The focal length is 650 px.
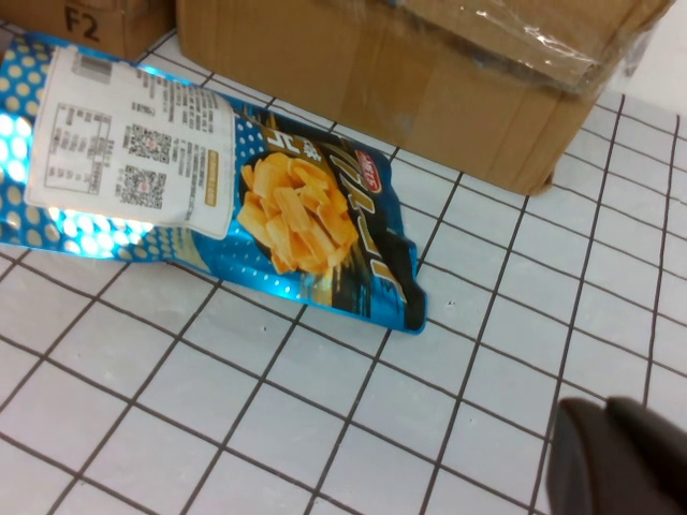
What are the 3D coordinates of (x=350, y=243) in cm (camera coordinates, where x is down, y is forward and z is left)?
(-1.6, 35.0, -0.5)

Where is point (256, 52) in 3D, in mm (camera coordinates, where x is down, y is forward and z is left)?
(-151, 449, 58)

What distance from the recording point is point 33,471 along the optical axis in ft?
0.930

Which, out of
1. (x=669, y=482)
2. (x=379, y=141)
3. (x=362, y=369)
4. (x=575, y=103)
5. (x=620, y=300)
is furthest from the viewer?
(x=379, y=141)

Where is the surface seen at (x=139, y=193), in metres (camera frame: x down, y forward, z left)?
(-0.036, 0.298, 0.092)

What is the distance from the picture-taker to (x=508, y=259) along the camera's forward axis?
0.415 meters

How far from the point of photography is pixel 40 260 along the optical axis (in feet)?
1.146

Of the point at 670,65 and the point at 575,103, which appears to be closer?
the point at 575,103

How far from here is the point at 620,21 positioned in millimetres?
339

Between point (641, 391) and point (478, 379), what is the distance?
0.096 meters

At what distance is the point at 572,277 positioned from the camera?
41.5 cm

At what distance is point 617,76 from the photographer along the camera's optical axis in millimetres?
372

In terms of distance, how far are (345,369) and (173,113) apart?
15.8cm

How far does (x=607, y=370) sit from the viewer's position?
14.75 inches

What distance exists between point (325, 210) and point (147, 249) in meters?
0.097

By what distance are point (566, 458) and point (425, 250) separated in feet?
0.988

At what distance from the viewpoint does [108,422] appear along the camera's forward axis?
303 millimetres

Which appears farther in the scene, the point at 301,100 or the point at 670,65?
the point at 670,65

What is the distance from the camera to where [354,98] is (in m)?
0.442

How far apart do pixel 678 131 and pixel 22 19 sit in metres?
0.508

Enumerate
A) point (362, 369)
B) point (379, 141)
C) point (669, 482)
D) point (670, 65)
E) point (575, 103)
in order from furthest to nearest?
point (670, 65)
point (379, 141)
point (575, 103)
point (362, 369)
point (669, 482)
